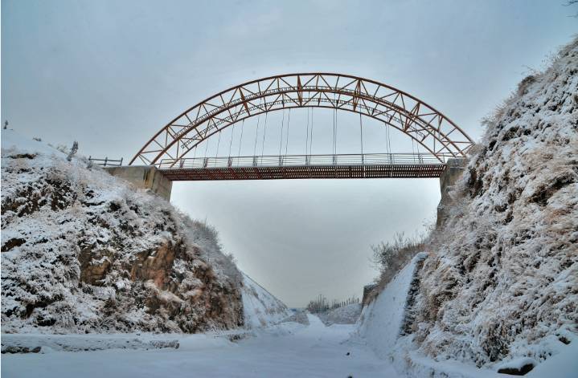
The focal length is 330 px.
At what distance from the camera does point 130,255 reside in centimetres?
1220

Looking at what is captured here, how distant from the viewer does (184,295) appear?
1420 cm

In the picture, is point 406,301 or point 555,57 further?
point 406,301

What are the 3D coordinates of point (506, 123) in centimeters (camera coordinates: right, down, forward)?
(486, -146, 742)

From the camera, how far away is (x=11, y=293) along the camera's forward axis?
26.5ft

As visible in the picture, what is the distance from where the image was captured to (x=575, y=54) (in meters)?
5.68

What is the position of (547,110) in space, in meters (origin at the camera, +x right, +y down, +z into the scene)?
(4.59, -1.40, 5.88)

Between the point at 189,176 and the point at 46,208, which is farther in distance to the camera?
the point at 189,176

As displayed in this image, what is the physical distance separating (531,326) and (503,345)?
0.58 m

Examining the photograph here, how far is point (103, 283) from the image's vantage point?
10.7m

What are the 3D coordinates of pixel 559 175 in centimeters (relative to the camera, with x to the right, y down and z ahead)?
(387, -20, 474)

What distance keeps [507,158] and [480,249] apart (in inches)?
74.6

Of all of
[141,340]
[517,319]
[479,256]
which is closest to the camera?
[517,319]

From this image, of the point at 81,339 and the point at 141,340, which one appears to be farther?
the point at 141,340

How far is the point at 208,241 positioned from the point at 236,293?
13.2ft

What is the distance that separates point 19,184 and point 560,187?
1350cm

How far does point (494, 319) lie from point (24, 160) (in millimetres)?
13834

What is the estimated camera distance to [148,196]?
1591cm

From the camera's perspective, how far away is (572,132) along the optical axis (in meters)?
4.88

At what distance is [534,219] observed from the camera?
4.84m

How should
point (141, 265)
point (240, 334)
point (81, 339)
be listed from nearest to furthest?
point (81, 339) → point (141, 265) → point (240, 334)

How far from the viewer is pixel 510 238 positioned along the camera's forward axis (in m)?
5.25

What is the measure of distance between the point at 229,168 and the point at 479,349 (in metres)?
19.7
